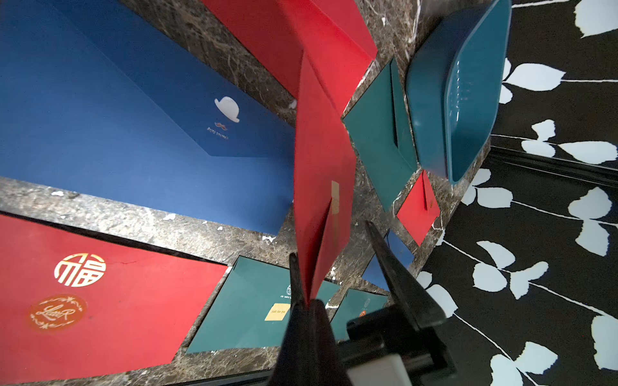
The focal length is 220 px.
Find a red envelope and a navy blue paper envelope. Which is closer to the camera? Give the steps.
Red envelope: pixel (101, 304), depth ≈ 16.9 cm
Navy blue paper envelope: pixel (125, 124), depth ≈ 14.2 cm
Depths: 14.2 < 16.9
Closer: navy blue paper envelope
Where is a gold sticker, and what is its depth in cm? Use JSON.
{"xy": [280, 308], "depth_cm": 30.8}
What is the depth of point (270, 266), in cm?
26.9
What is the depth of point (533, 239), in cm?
62.8
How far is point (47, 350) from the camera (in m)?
0.157
